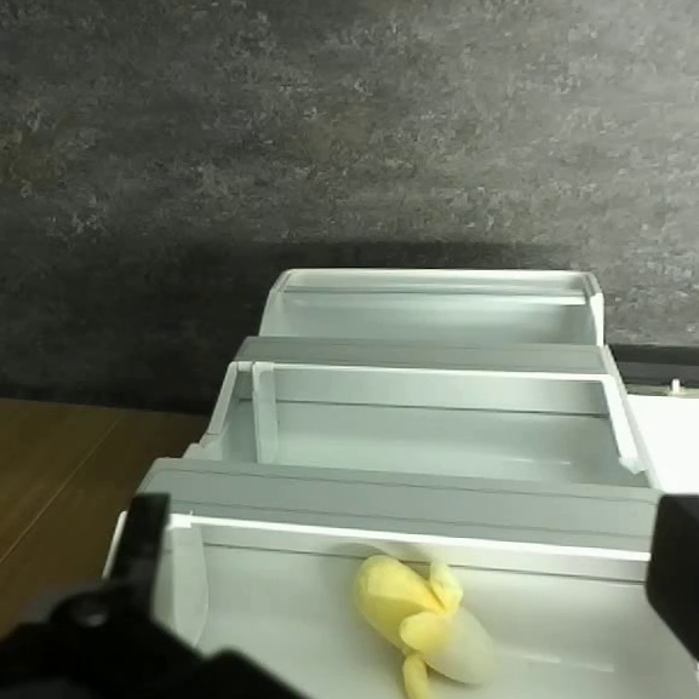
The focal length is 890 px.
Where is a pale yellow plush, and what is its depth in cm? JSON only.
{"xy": [406, 606], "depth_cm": 68.5}
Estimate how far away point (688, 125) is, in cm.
135.0
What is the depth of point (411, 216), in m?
1.510
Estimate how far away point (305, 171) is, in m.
1.523
